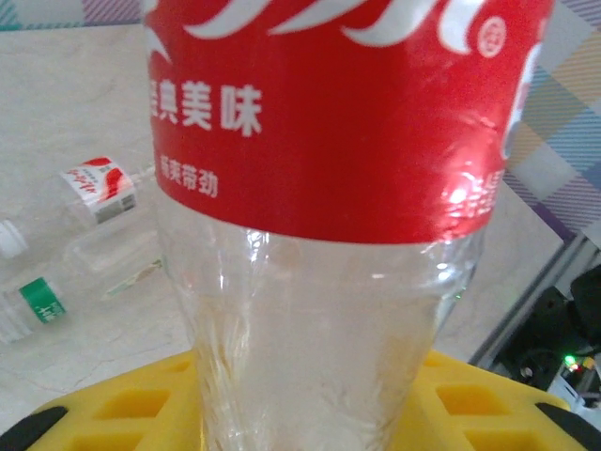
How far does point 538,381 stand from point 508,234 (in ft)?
0.83

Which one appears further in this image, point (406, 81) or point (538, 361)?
point (538, 361)

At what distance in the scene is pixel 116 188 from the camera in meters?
0.36

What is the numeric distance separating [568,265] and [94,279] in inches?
29.01

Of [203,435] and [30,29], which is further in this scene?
[30,29]

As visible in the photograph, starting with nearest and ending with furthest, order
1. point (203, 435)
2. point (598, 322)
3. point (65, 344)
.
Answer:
point (203, 435)
point (65, 344)
point (598, 322)

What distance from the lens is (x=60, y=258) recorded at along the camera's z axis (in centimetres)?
36.0

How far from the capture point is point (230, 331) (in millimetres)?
62

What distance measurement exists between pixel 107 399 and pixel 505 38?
8.5 centimetres

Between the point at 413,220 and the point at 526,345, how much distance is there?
1.835 feet

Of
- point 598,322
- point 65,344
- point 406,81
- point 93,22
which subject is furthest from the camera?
point 93,22

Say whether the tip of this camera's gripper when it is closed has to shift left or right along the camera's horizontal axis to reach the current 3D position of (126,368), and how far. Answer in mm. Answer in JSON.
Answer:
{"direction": "left", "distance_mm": 154}

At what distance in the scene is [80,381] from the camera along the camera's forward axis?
0.31 meters

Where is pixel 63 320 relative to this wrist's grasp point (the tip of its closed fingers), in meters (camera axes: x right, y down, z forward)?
(-0.213, 0.051, 0.241)

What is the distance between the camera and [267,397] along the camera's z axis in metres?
0.06

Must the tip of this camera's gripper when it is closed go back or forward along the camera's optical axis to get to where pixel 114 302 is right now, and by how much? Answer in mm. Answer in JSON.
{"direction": "forward", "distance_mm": 265}

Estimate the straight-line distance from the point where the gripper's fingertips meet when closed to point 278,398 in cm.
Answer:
3.4

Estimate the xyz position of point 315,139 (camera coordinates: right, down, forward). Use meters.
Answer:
(0.003, -0.011, 0.049)

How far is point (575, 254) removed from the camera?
0.67m

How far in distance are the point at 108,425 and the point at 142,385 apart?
1.3 cm

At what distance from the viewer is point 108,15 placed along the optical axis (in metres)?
0.59

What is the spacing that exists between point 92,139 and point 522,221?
710mm

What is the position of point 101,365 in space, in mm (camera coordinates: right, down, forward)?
(-172, 124, 325)

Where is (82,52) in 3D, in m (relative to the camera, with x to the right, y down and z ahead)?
(-0.305, -0.250, 0.522)

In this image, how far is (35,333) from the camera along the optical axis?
1.053 feet

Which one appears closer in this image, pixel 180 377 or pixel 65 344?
pixel 180 377

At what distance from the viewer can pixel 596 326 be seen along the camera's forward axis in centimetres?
42.4
